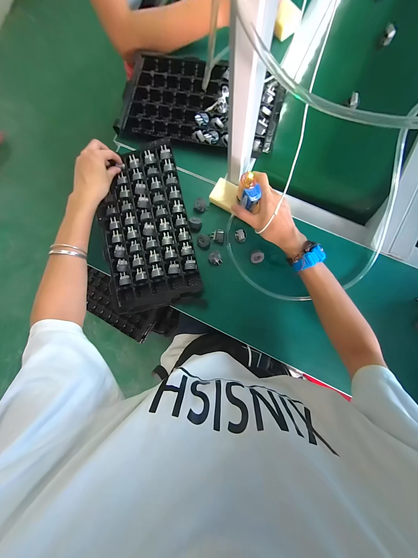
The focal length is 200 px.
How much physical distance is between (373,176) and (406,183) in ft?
0.211

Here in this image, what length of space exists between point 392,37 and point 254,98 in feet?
1.630

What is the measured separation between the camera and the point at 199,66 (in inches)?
18.30

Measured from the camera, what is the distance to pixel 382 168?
1.443ft

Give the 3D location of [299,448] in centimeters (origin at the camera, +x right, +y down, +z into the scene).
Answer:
(9.4, 17.6, 21.2)

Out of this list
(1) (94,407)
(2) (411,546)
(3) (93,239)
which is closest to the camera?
(2) (411,546)

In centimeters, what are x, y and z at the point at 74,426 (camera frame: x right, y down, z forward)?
(-14.9, 16.3, 22.5)

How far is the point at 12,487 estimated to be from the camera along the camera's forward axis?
16.1 centimetres

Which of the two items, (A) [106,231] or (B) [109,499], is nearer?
(B) [109,499]

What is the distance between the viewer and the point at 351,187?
1.624ft

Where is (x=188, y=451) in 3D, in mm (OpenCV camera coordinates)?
(-20, 176, 208)

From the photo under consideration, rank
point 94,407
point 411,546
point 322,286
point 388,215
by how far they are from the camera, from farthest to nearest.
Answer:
point 388,215 → point 322,286 → point 94,407 → point 411,546

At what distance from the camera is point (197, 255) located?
466 millimetres

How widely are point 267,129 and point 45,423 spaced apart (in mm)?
592

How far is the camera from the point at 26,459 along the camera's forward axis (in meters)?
0.178

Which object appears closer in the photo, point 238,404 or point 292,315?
point 238,404

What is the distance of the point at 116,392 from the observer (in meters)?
0.315

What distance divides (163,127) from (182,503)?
623 millimetres

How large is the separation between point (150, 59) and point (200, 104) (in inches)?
6.61

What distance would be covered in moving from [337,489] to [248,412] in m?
0.099

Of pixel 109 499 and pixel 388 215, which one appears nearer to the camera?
pixel 109 499

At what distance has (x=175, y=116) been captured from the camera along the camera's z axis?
1.553 feet

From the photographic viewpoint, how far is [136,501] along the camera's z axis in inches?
6.55
